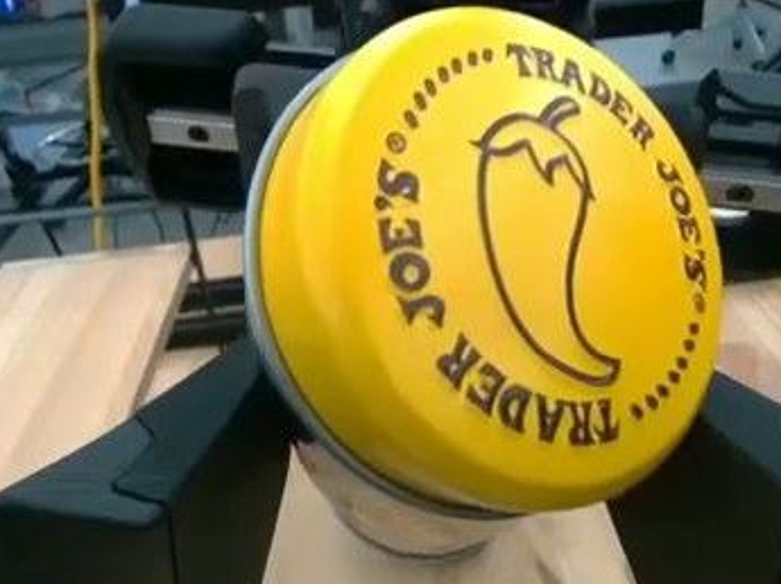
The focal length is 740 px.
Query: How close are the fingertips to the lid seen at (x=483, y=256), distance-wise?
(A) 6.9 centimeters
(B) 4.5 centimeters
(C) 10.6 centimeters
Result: (B)
